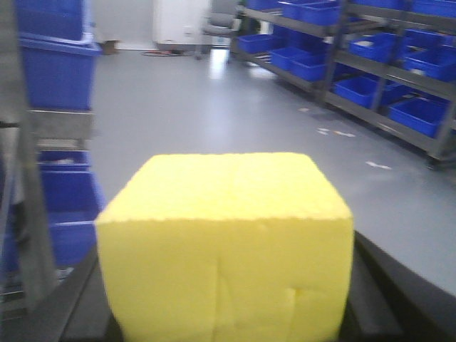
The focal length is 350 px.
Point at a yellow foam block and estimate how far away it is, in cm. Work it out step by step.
Position in the image: (224, 214)
Opposite edges: (97, 247), (353, 247)
Size in pixels = 353 - 97 = 256 px
Physical size ≈ 5.5 cm
Depth = focal length * physical size / size in pixels = 350 * 5.5 / 256 = 7.5 cm
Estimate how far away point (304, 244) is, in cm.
7.5
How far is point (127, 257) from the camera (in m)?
0.075
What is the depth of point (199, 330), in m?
0.080
